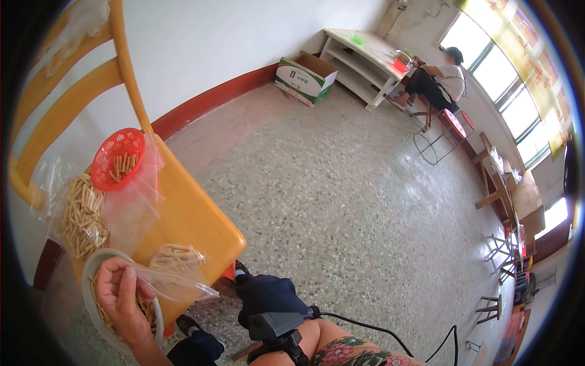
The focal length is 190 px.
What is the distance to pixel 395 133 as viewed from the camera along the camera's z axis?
1339mm

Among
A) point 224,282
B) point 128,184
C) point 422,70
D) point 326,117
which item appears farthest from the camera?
point 422,70

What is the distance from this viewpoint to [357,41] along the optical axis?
1101 mm

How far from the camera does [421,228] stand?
984mm

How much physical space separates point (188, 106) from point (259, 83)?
1.655 ft

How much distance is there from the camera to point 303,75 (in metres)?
1.028

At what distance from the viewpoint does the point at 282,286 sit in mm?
330

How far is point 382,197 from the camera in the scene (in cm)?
99.8

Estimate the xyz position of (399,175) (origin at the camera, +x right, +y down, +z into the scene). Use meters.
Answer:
(0.710, -0.037, 1.124)

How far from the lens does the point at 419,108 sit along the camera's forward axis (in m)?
1.741

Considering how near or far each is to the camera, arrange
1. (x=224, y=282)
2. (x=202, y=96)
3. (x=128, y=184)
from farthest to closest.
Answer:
(x=202, y=96) > (x=224, y=282) > (x=128, y=184)

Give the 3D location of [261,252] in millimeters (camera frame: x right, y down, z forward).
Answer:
(-128, 280, 699)

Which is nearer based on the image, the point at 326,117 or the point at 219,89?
the point at 219,89

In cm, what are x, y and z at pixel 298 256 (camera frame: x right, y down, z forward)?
(1.9, 30.8, 73.3)

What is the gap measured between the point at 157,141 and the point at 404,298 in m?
1.258

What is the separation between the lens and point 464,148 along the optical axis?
6.440 feet

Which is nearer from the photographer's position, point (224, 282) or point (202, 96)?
point (224, 282)

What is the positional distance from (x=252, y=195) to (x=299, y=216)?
0.735 ft

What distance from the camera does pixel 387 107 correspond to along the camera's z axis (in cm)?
149.5

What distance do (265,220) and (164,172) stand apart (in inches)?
19.61

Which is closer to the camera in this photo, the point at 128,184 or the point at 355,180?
the point at 128,184

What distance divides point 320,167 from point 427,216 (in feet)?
2.842

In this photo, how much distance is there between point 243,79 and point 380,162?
991 millimetres
